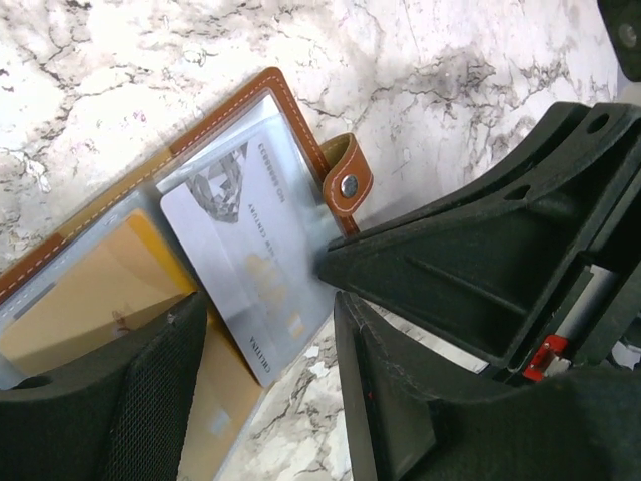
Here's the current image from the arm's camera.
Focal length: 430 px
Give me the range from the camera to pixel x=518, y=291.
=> Approx. 6.6 in
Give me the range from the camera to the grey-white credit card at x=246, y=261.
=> Approx. 6.4 in
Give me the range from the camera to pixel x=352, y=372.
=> Approx. 4.3 in
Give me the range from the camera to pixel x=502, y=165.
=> Approx. 7.4 in
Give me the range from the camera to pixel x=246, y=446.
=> Approx. 7.0 in
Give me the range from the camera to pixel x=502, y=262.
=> Approx. 6.7 in
